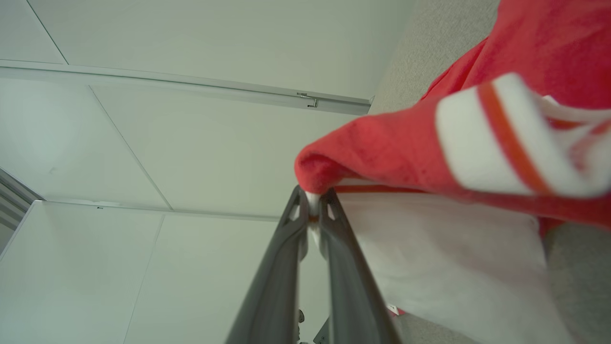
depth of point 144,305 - 111.9 cm
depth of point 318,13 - 58.2 cm
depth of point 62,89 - 72.6 cm
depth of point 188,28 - 59.2 cm
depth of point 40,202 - 127.5 cm
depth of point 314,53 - 66.6 cm
